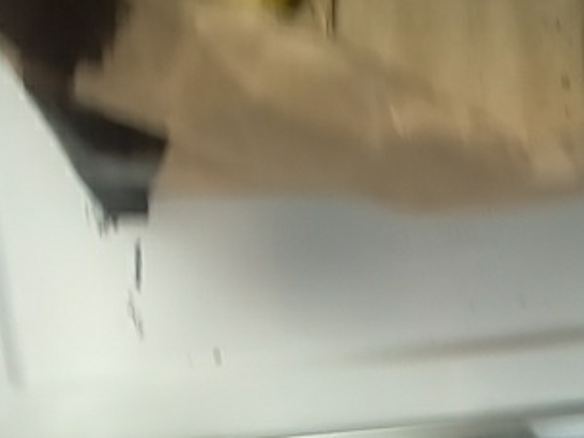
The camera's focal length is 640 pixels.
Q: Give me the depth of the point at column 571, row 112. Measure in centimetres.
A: 27.4 centimetres.
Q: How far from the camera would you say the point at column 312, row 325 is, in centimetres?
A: 26.9 centimetres.
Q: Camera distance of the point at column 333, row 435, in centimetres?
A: 26.2 centimetres.
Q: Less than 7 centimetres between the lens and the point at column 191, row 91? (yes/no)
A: No.
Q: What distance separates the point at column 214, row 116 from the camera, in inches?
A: 5.8 inches.
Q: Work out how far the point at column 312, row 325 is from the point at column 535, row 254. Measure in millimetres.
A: 99 millimetres.
